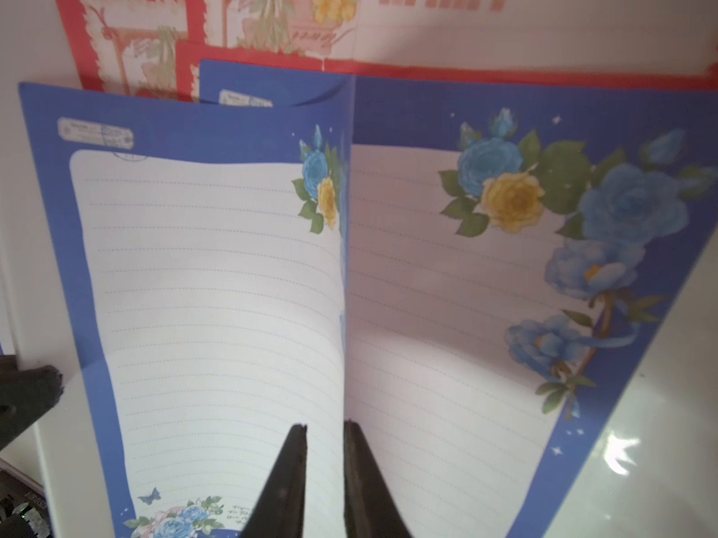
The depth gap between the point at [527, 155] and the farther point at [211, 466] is 71 mm.
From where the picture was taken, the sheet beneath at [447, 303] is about 120 mm away.
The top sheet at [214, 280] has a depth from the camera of 137 mm.
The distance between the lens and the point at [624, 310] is 103 mm.
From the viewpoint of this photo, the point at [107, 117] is 109 mm away.
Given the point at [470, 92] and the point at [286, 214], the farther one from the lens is the point at [286, 214].
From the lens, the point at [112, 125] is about 110 mm away.
